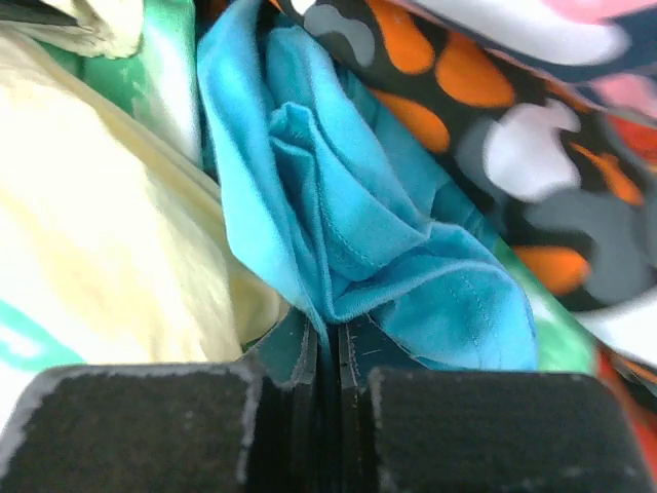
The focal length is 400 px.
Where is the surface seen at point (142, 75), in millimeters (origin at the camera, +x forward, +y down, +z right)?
(127, -56, -61)

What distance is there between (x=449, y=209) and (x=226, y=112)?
0.082m

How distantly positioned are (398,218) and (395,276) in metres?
0.018

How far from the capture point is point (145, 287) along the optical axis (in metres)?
0.115

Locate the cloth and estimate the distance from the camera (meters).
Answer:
(349, 236), 0.119 meters

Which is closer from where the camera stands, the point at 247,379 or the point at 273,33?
the point at 247,379

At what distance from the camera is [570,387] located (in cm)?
3.3

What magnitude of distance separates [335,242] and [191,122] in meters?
0.060

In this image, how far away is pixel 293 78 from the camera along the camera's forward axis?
0.424 feet

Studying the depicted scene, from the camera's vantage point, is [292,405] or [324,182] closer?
[292,405]

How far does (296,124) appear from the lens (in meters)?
0.122

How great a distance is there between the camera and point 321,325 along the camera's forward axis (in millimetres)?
102

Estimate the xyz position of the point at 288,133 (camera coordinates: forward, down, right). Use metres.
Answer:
(0.123, -0.036, -0.014)

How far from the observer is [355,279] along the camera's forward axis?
0.403 feet

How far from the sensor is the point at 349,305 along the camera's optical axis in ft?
0.368

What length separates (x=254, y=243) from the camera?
108 mm

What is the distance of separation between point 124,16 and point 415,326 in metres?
0.132

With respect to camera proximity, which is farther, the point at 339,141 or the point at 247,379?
the point at 339,141
